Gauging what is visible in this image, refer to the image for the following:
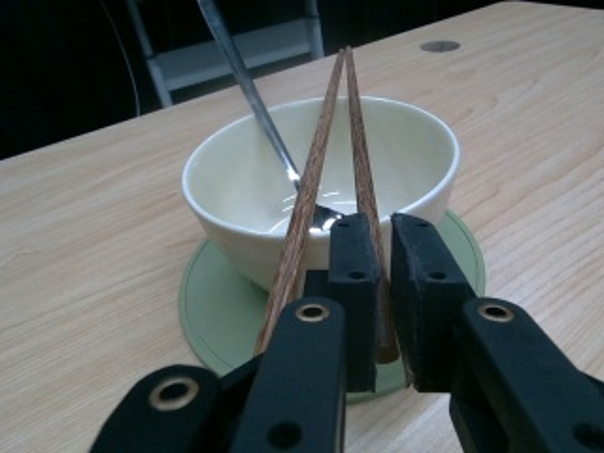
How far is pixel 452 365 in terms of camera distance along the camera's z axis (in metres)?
0.076

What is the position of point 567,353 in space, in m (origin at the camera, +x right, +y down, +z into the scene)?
(0.112, 0.054, 0.163)

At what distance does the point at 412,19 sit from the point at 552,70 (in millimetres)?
1826

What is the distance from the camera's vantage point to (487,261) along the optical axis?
0.209m

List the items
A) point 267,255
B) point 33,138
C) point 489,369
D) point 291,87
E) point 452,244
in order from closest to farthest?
point 489,369 < point 267,255 < point 452,244 < point 291,87 < point 33,138

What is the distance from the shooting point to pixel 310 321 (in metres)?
0.069

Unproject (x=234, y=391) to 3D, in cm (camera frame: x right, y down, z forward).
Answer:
(-1.0, 2.6, 6.6)

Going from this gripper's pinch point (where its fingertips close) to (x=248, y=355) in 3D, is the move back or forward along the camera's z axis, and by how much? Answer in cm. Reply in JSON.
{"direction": "forward", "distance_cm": 7.2}

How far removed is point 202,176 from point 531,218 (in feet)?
0.607

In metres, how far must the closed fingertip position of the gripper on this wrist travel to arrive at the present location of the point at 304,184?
0.056

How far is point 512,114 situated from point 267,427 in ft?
1.174

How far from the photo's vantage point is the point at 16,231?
30.1cm

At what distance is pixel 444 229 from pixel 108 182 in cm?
26.1

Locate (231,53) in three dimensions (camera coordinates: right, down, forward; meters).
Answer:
(-0.038, -0.095, 0.229)

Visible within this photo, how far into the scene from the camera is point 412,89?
0.402 meters

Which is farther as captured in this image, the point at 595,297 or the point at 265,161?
the point at 265,161

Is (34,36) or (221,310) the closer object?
(221,310)

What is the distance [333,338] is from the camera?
0.064 meters

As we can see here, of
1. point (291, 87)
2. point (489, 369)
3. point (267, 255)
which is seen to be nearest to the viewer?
point (489, 369)

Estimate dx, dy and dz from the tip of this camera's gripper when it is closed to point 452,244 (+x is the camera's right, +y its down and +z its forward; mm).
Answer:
(62, 2, 105)

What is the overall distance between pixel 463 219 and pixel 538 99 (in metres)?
0.195

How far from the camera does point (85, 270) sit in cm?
25.5

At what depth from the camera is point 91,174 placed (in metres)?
0.352

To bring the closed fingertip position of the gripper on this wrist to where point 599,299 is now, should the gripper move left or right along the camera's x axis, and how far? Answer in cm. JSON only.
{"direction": "right", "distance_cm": 12.0}

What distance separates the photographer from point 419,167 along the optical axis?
0.205 metres

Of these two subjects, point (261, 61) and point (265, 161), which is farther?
point (261, 61)
